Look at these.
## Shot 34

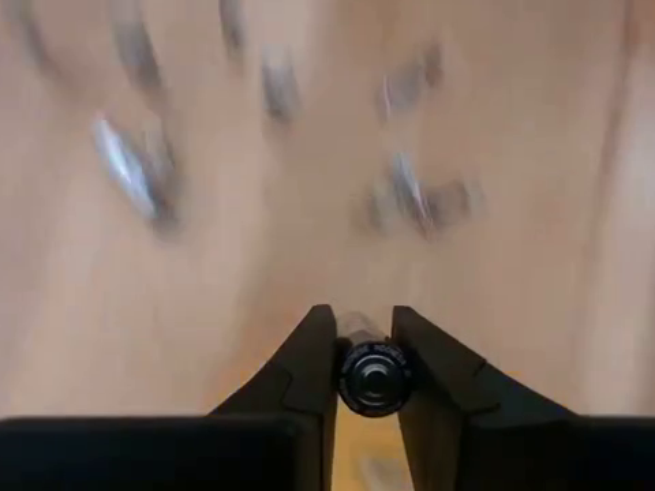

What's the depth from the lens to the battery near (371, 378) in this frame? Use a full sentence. From the lens, the battery near (371, 378) is about 8.1 centimetres away.
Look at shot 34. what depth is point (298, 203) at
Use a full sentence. Point (298, 203) has a depth from the camera of 24.0 centimetres.
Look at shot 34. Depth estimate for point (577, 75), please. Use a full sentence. The image puts point (577, 75) at a depth of 27.2 centimetres.
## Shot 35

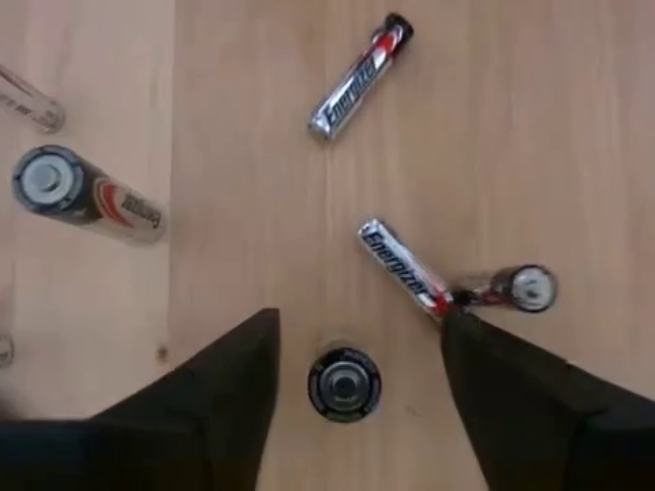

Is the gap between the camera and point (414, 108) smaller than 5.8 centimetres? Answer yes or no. no
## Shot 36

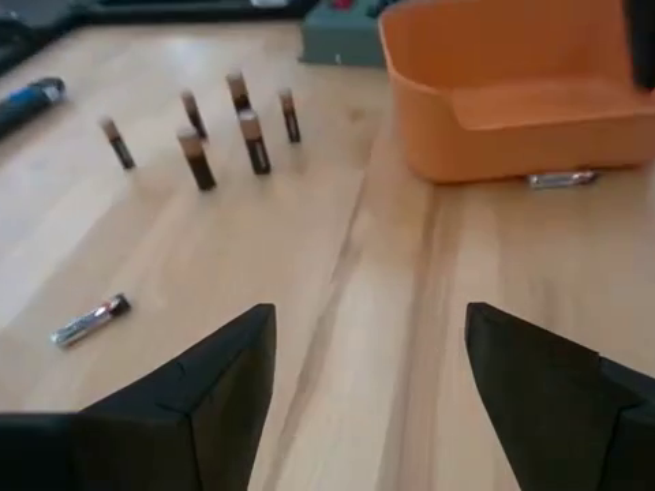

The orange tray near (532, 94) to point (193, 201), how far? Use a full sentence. The actual distance between the orange tray near (532, 94) and point (193, 201) is close to 29.6 centimetres.
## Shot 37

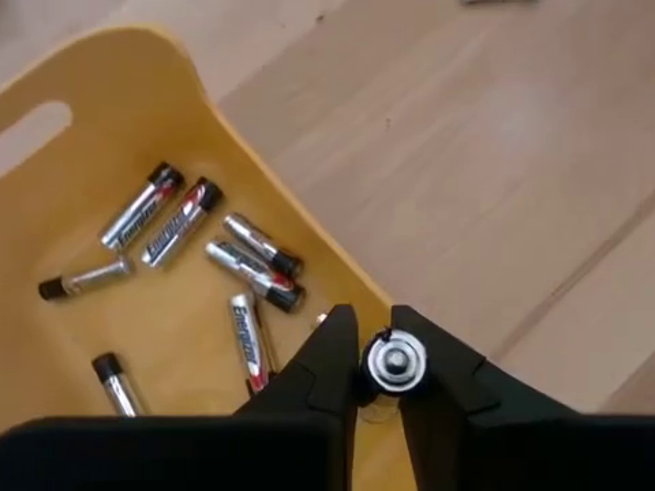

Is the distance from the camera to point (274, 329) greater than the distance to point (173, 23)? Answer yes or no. no
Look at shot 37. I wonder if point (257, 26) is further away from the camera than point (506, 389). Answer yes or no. yes
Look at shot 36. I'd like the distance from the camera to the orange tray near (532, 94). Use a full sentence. Along the camera's viewing axis, the orange tray near (532, 94) is 37.5 centimetres out.
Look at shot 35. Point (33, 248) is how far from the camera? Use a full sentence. Measured from the camera, point (33, 248) is 13.9 centimetres away.
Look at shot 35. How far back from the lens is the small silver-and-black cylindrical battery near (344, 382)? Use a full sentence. The small silver-and-black cylindrical battery near (344, 382) lies at roughly 12.2 centimetres from the camera.
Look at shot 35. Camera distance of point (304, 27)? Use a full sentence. Point (304, 27) has a depth from the camera of 14.7 centimetres.
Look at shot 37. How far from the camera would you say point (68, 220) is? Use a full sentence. The range from the camera to point (68, 220) is 21.9 centimetres.
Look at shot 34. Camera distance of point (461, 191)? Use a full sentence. Along the camera's viewing axis, point (461, 191) is 25.6 centimetres out.
